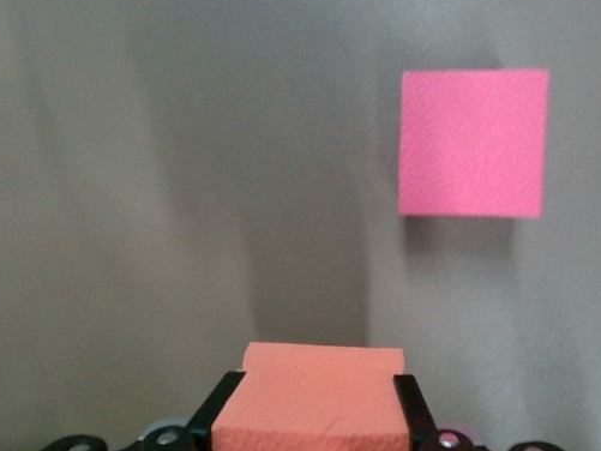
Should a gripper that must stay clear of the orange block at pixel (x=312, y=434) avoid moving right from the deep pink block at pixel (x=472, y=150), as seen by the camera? no
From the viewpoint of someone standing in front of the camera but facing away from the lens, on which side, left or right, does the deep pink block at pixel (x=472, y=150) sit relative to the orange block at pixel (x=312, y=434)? right
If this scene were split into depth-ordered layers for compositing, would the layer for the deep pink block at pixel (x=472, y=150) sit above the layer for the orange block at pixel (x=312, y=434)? no
